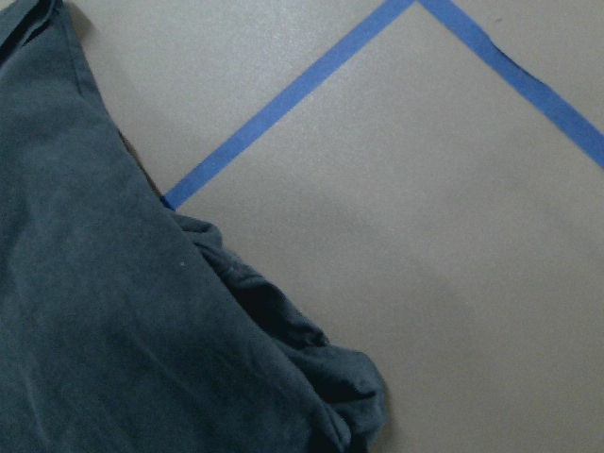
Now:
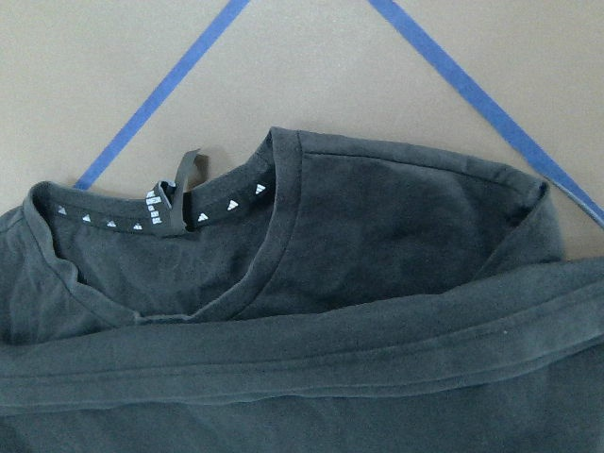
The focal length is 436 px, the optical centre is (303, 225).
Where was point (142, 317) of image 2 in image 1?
out of view
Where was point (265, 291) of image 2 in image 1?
out of view
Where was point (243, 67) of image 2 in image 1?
[318, 152]
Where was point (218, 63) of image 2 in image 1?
[284, 144]
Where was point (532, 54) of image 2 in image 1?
out of view
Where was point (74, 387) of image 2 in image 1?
out of view
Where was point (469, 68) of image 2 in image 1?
out of view
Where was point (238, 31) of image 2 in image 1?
[315, 106]
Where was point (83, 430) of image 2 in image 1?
out of view
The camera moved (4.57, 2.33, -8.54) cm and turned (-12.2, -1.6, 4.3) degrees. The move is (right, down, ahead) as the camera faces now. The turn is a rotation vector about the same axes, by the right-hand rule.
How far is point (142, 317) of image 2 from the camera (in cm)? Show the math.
Match in image 1: out of view, so can't triangulate
Depth: about 28.9 cm
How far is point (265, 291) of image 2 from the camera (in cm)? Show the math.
Match in image 1: out of view, so can't triangulate
Depth: about 26.8 cm
